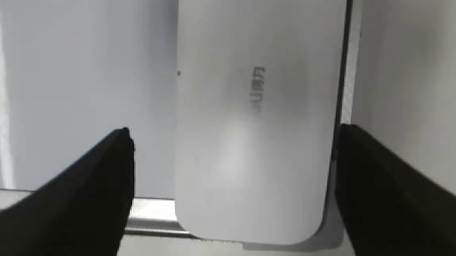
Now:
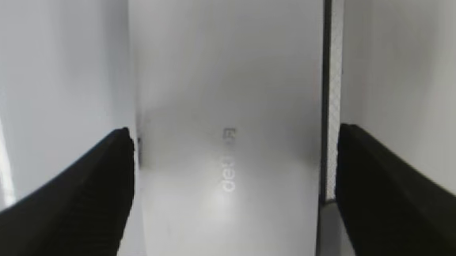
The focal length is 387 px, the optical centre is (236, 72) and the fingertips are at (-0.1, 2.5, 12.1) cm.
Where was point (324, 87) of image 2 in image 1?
[343, 62]
